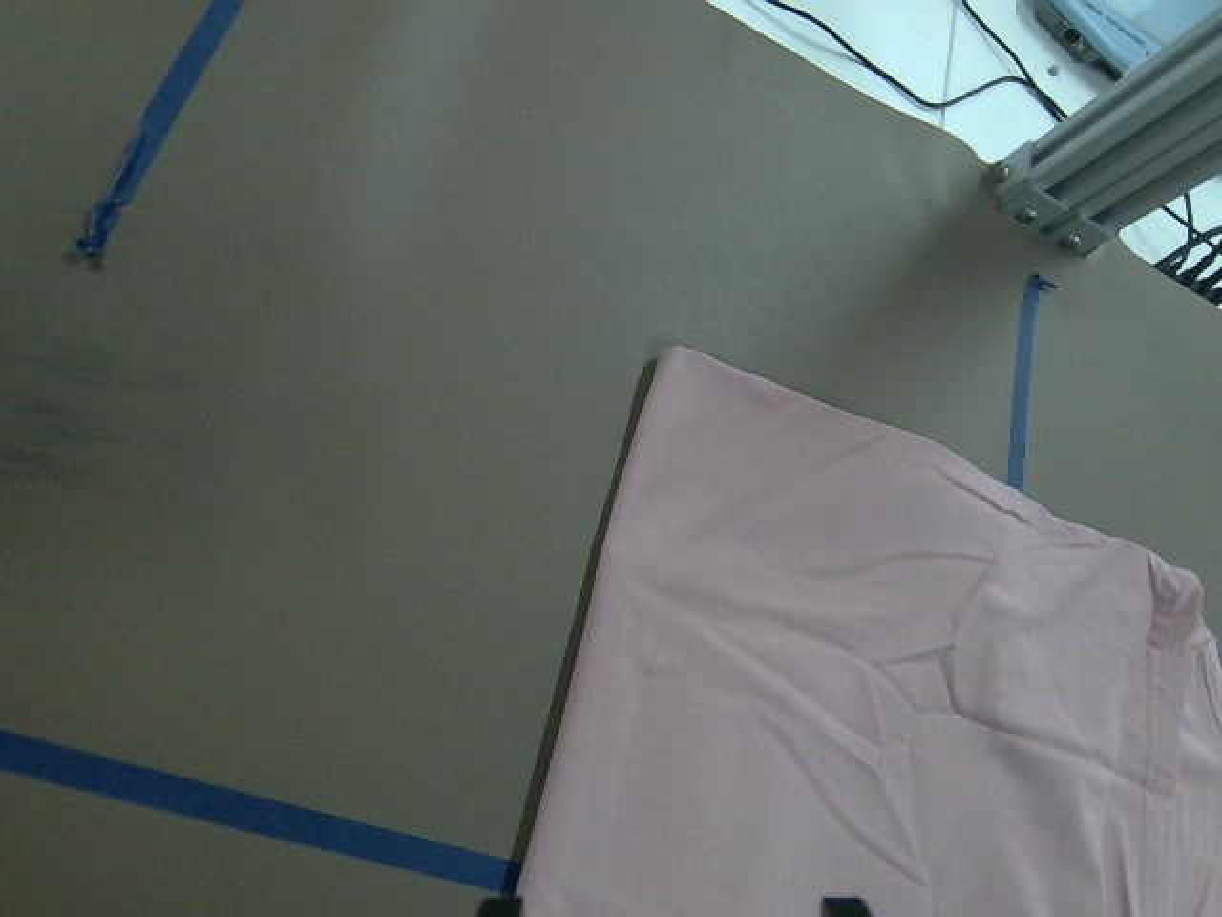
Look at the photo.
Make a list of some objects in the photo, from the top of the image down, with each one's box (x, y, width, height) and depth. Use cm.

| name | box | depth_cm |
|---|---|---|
| blue tape | [76, 0, 166, 258] | 32.8 |
| blue tape | [1008, 275, 48, 216] | 47.9 |
| pink cloth | [521, 350, 701, 567] | 36.1 |
| blue tape | [0, 730, 521, 166] | 24.8 |

